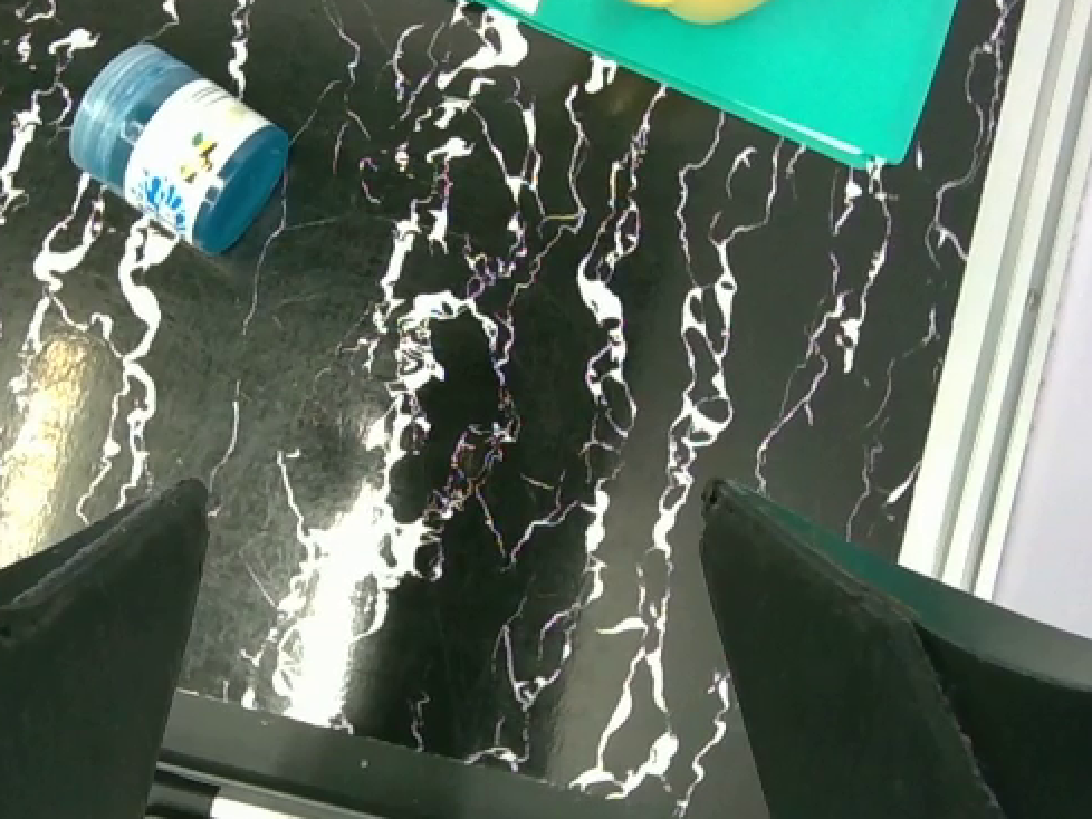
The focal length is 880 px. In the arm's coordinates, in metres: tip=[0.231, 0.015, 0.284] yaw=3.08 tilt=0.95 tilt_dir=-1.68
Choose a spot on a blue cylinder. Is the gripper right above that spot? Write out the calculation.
Blue cylinder: at (164, 137)
Going straight down, the gripper lands at: (421, 468)
Gap right in the picture ≈ -0.106 m
Gap up in the picture ≈ 0.138 m
Picture right, in the arm's axes = (cos(yaw), sin(yaw)) = (cos(3.08), sin(3.08)) = (-0.998, 0.062)
Picture up, in the arm's axes = (-sin(yaw), cos(yaw)) = (-0.062, -0.998)
Move = gap right × picture right + gap up × picture up = -0.106 × (-0.998, 0.062) + 0.138 × (-0.062, -0.998) = (0.097, -0.144) m
Target = tip + move = (0.231, 0.015) + (0.097, -0.144) = (0.328, -0.129) m
Distance to move = √(0.097² + (-0.144)²) = 0.174 m
Lined up (within 0.02 m)? 0.174 ≥ 0.02, so no
